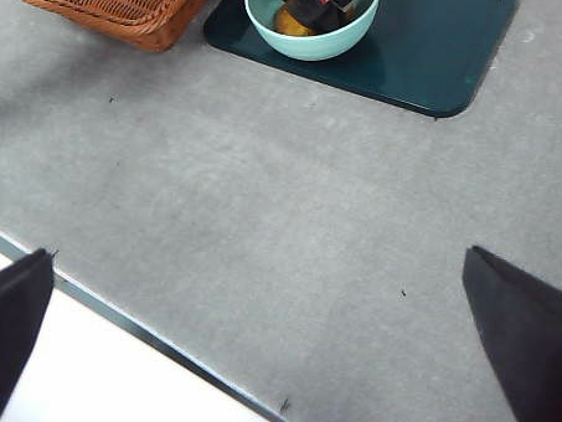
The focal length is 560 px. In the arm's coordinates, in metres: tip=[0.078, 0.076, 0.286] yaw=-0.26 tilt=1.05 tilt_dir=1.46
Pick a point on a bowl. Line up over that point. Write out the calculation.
Bowl: at (263, 3)
Going straight down, the gripper lands: below the picture
Offset right in the picture ≈ -0.048 m
Offset up in the picture ≈ 0.356 m
Picture right, in the arm's axes = (cos(yaw), sin(yaw)) = (cos(-0.26), sin(-0.26)) = (0.966, -0.257)
Picture up, in the arm's axes = (-sin(yaw), cos(yaw)) = (0.257, 0.966)
Move = offset right × picture right + offset up × picture up = -0.048 × (0.966, -0.257) + 0.356 × (0.257, 0.966) = (0.045, 0.356) m
Target = tip + move = (0.078, 0.076) + (0.045, 0.356) = (0.123, 0.432) m
Distance to move = √(0.045² + 0.356²) = 0.359 m
Lined up before moving (within 0.02 m)? 0.359 ≥ 0.02, so no
